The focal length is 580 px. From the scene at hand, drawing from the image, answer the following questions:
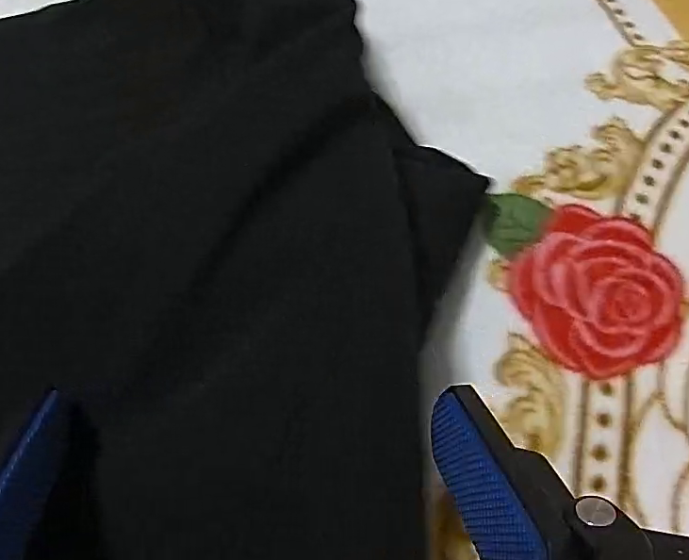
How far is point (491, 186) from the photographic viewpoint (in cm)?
21.2

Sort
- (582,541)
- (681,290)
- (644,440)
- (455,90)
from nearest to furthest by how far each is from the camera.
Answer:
(582,541)
(644,440)
(681,290)
(455,90)

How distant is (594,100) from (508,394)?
135mm

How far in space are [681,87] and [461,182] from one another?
124 millimetres

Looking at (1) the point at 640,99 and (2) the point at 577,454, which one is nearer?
(2) the point at 577,454

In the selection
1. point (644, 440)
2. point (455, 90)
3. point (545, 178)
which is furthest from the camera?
point (455, 90)

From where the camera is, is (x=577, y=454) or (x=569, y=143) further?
(x=569, y=143)

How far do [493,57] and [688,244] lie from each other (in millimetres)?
124

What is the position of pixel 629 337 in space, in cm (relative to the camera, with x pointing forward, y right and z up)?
(17.4, 9.4, -1.9)

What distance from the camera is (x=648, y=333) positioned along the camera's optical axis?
0.17 m

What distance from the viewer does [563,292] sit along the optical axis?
7.38 inches

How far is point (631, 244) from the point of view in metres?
0.19

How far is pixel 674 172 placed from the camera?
0.656 feet

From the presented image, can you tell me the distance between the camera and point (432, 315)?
19.2 centimetres

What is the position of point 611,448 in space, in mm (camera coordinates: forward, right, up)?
(158, 82, -51)

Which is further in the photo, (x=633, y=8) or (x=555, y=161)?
(x=633, y=8)

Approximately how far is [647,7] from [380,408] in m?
0.25

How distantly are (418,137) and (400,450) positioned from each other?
0.14 m

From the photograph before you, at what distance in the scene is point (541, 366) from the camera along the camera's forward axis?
17.7cm

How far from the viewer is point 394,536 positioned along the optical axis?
5.05 inches

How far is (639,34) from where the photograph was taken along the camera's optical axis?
240mm

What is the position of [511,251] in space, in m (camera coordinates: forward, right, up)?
(0.200, 0.059, 0.010)

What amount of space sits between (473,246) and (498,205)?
0.78 inches
